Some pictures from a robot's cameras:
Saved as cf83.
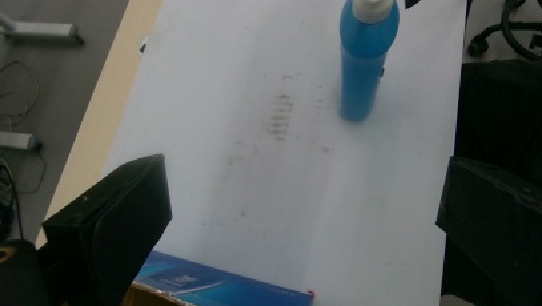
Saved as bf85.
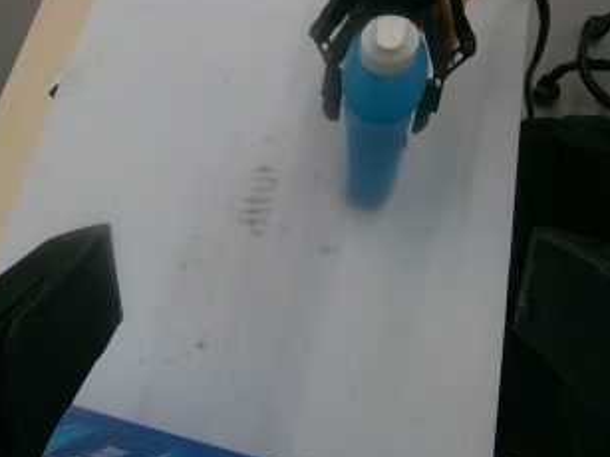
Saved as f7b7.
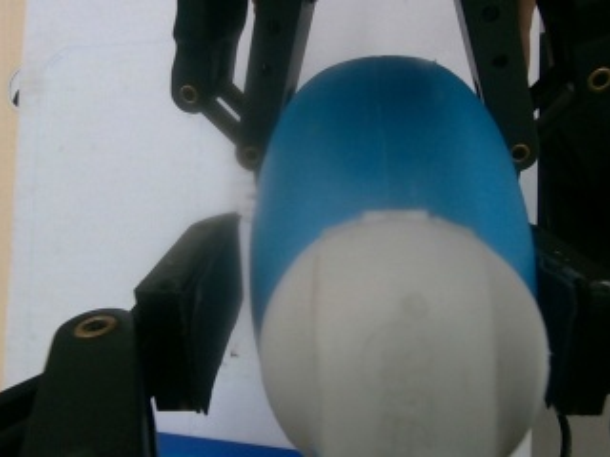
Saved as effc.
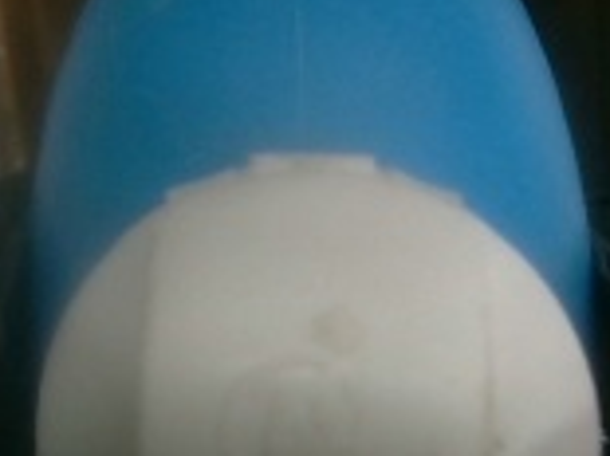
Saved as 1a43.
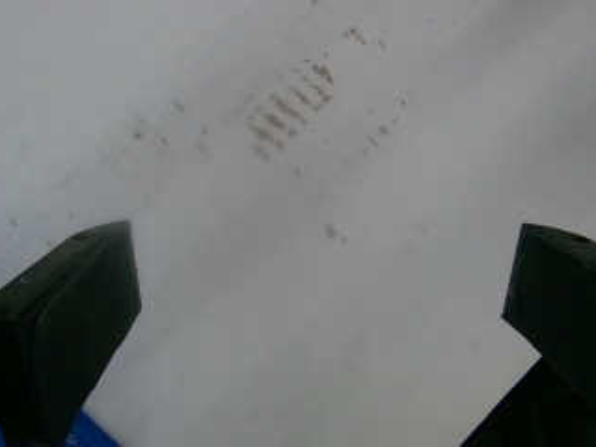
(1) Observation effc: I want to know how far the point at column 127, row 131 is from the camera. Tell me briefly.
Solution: About 0.08 m from the camera.
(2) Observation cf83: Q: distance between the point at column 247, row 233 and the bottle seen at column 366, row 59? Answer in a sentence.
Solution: It's about 0.26 m.
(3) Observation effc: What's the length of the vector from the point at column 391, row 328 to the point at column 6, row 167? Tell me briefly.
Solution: roughly 0.06 m
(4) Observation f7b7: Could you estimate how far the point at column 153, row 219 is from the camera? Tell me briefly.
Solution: 0.40 m or so.
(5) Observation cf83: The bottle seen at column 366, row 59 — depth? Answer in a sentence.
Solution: I'd estimate 0.26 m.
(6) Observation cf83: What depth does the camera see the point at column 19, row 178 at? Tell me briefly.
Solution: About 1.32 m from the camera.
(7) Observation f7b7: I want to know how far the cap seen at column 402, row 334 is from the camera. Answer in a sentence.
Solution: That's 0.06 m.
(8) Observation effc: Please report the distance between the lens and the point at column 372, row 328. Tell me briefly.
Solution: Somewhere near 0.06 m.
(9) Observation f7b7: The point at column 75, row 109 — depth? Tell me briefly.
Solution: Somewhere near 0.42 m.
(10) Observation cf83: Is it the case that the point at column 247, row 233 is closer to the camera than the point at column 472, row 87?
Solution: Yes.
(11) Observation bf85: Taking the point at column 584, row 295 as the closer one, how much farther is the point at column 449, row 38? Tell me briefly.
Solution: 0.23 m.
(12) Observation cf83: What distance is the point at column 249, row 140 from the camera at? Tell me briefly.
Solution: About 0.43 m from the camera.
